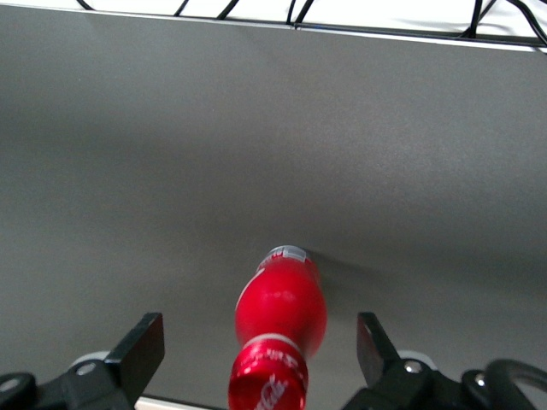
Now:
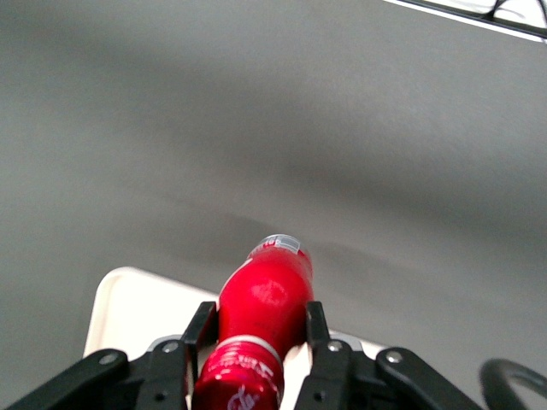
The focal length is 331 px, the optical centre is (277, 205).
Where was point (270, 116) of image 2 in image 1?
[242, 180]
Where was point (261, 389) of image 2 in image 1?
moved
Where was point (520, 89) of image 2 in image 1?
[524, 105]
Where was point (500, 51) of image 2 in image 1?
[491, 68]
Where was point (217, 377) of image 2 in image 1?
moved
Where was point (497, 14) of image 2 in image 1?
[478, 31]
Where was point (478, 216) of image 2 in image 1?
[509, 259]
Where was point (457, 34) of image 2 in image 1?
[438, 57]
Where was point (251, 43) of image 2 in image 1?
[209, 103]
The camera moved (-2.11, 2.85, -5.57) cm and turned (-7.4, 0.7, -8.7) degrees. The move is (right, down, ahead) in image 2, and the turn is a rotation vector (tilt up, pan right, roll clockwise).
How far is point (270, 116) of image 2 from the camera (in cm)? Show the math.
In image 1: (242, 180)
Lens distortion: small
Without the rotation = (242, 180) rotated by (7.4, -0.7, 8.7) degrees = (245, 131)
Disparity in x = 245 - 270 = -25 px
Pixels from centre = 245 - 277 = -32 px
Depth = (focal length × move right - pixels from centre × move ahead) / disparity = (331 × (-2.11) - (-32) × (-5.57)) / (-25) = (-698.41 - 178.24) / (-25) = -876.65 / (-25) = 35.1 cm
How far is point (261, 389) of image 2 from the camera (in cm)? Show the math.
In image 1: it moved, so can't triangulate
Depth ≈ 10.1 cm
